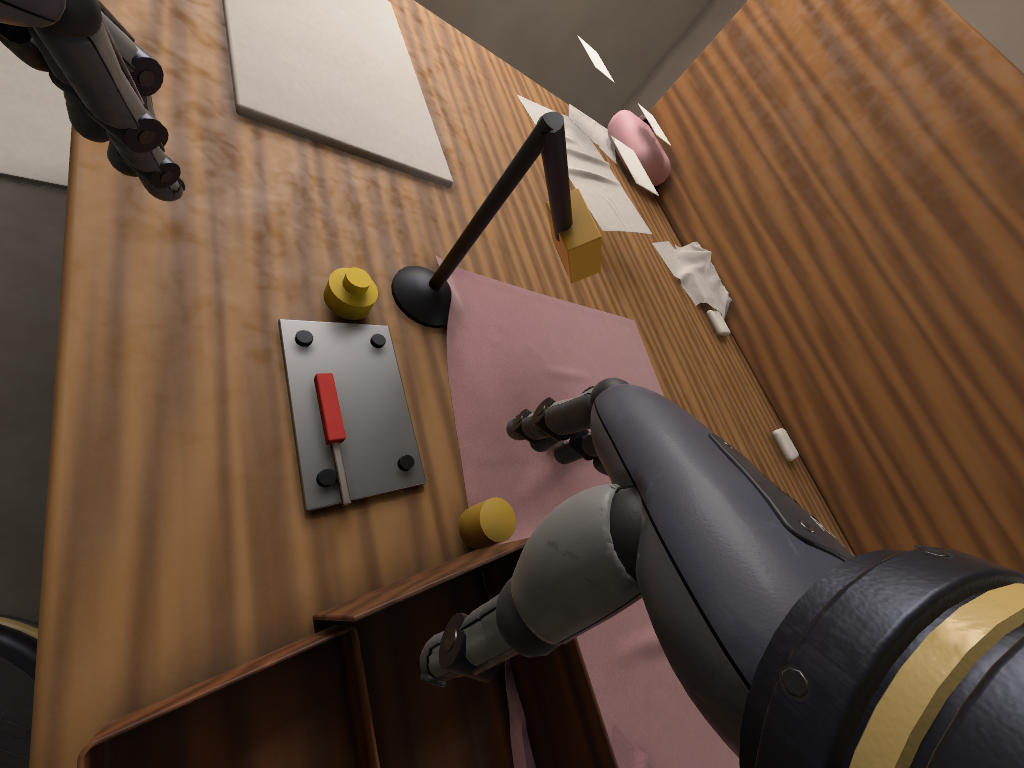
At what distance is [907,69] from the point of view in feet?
3.414

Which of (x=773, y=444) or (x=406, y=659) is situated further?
(x=773, y=444)

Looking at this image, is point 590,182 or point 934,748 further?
point 590,182

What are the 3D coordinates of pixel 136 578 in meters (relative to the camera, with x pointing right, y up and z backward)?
(-0.287, -0.148, -0.286)

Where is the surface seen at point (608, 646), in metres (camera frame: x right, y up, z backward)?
(0.130, -0.353, -0.504)

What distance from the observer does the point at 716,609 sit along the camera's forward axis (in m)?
0.065

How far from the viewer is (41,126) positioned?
3.298 ft

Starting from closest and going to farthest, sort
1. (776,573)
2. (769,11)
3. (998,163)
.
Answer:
(776,573)
(998,163)
(769,11)

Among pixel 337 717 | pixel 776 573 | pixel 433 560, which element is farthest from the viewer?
pixel 433 560

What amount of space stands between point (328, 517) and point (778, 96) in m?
1.784

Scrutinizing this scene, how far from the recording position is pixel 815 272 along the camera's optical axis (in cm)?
121.0

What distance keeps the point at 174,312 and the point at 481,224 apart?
0.338 metres

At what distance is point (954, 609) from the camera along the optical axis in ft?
0.158

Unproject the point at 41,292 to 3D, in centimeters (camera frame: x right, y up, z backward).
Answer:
(-109.5, 21.3, -87.2)

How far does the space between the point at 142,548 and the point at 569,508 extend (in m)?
0.375

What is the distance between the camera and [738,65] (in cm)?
135.1

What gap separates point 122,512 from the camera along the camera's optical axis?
297 mm

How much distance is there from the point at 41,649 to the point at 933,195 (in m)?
1.780

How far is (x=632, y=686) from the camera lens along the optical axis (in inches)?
19.66

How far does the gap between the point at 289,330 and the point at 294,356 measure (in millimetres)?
34

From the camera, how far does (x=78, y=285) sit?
342mm

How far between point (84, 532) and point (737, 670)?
0.425 meters

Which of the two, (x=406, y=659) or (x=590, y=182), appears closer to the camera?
(x=406, y=659)
